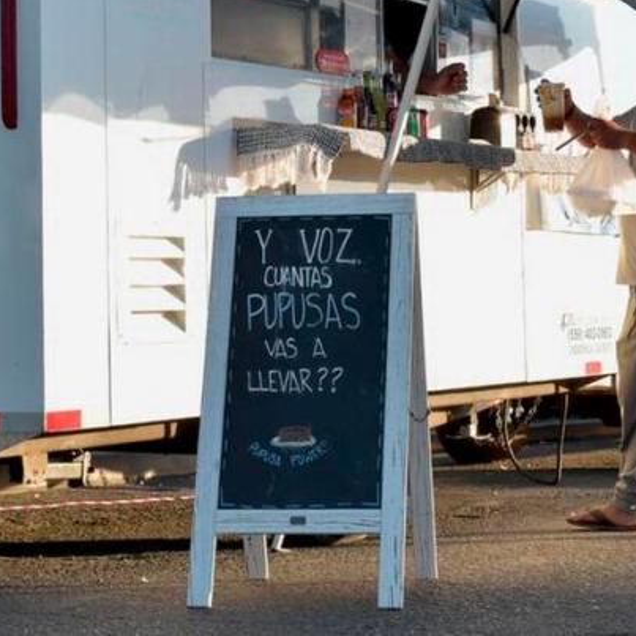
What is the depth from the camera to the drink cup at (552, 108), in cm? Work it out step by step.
Edge pixels: (548, 80), (557, 130)
True span parallel to the image plane ≈ 18.5 cm
Span in pixels = √((557 - 548)² + (130 - 80)²) = 51 px
Focal length ≈ 1960 px
Depth = focal length × true span / span in pixels = 1960 × 18.5 / 51 = 711.0 cm
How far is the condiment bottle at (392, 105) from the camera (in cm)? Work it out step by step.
Edge pixels: (388, 72), (391, 130)
True span parallel to the image plane ≈ 23.1 cm
Span in pixels = √((391 - 388)² + (130 - 72)²) = 58 px
Depth = focal length × true span / span in pixels = 1960 × 23.1 / 58 = 780.6 cm
